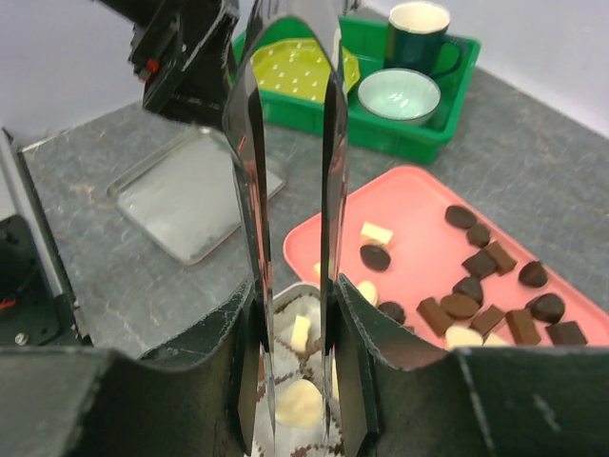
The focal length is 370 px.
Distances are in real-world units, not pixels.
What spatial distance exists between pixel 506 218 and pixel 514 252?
55mm

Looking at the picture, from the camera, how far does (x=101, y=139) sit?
57.0 cm

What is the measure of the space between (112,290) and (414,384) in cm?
44.4

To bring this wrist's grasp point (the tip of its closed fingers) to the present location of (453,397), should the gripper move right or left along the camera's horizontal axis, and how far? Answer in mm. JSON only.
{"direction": "right", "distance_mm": 16}

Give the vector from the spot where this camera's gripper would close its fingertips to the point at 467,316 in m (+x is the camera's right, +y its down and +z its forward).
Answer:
(0.165, 0.066, 0.216)

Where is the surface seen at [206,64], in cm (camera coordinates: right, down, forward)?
(-6.8, -11.5, 25.8)

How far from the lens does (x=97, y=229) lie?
0.47m

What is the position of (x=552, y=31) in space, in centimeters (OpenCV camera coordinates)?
(37.0, -29.3, 54.6)

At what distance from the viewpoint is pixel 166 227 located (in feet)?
1.53

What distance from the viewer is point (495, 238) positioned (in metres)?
0.43

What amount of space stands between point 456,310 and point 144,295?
33.4 centimetres

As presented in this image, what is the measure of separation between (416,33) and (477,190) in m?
0.23

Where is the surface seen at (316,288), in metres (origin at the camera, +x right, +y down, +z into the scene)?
(0.013, 0.058, 0.363)

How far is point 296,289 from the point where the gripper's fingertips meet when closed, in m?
0.21

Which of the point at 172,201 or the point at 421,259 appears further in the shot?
the point at 172,201

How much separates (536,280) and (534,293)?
0.055 feet

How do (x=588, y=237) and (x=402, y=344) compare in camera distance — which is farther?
(x=588, y=237)

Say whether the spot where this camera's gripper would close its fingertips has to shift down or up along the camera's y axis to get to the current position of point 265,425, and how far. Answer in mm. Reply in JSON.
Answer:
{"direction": "down", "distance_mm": 146}

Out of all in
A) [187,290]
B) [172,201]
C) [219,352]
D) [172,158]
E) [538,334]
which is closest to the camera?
[219,352]

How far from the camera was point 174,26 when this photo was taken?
25.4 cm

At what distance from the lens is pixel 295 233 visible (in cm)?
44.2

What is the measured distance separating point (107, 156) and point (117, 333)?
0.28 meters

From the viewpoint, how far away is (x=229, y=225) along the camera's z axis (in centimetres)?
46.4

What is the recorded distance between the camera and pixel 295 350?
1.138 feet

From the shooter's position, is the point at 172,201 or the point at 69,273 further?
the point at 172,201

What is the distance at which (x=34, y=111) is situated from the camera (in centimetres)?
61.4

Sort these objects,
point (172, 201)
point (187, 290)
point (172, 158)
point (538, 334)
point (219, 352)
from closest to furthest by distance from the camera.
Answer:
point (219, 352), point (538, 334), point (187, 290), point (172, 201), point (172, 158)
